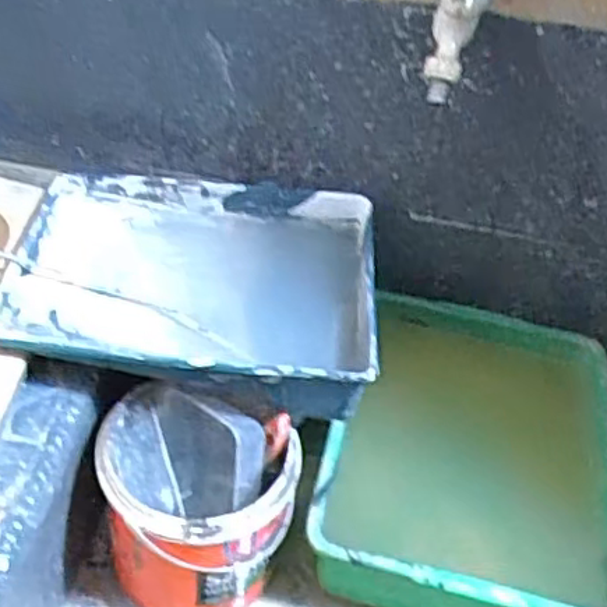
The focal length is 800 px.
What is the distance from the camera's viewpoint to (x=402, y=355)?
99.6 cm

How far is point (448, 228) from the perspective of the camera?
98.8 centimetres

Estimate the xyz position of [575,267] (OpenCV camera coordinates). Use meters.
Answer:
(0.340, -0.046, 1.012)

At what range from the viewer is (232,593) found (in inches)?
31.48

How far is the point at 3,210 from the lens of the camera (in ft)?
2.93

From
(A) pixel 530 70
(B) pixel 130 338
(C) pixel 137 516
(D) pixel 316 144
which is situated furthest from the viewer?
(D) pixel 316 144

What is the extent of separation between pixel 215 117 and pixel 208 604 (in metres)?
0.55

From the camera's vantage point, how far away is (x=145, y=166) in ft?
3.27

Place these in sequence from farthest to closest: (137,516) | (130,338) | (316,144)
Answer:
(316,144), (130,338), (137,516)

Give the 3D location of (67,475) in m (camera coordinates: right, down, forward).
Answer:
(-0.220, 0.160, 0.737)

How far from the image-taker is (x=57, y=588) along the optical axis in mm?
769

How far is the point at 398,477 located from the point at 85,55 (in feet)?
2.02

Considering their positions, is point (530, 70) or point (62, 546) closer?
point (62, 546)

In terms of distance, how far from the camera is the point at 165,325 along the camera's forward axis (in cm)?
78.2

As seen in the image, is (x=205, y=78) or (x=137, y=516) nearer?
(x=137, y=516)

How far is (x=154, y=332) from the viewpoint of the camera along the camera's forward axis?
77.4 centimetres

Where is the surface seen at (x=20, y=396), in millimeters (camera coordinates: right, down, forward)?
(-268, 89, 744)

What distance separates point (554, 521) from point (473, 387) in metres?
0.18

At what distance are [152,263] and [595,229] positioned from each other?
533mm

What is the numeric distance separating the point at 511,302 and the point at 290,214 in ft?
1.06

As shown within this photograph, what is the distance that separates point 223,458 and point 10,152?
49.2 centimetres

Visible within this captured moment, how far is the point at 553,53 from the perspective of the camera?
33.18 inches
